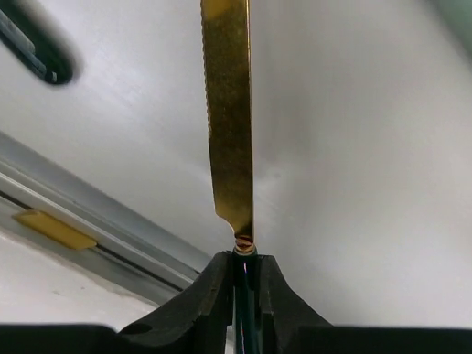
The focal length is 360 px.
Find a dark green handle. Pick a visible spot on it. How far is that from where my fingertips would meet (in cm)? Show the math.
Where the fingertips would meet: at (245, 263), depth ≈ 14.9 cm
Dark green handle: at (20, 34), depth ≈ 12.8 cm
Forward = object depth − fingertip depth = 12.8 − 14.9 = -2.1 cm
Right of the fingertips ≈ -8.0 cm
Down from the fingertips ≈ -8.5 cm
Straight-line distance = √(forward² + right² + down²) = √((-2.1)² + (-8.0)² + (-8.5)²) = 11.9 cm
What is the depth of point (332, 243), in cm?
19.7
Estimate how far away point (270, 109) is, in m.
0.154
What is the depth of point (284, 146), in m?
0.164
